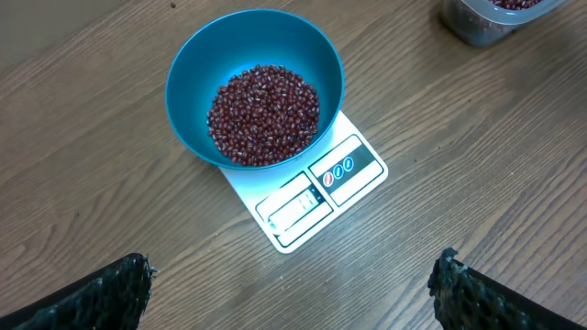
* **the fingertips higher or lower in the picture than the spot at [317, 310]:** Higher
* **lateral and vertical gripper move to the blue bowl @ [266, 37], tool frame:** Left by 3.1 cm and up by 5.6 cm
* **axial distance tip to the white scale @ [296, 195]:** 21.1 cm
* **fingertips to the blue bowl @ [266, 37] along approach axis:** 28.3 cm
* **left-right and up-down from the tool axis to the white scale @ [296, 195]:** Right by 0.2 cm and down by 10.2 cm
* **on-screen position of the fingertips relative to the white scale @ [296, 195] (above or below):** Below
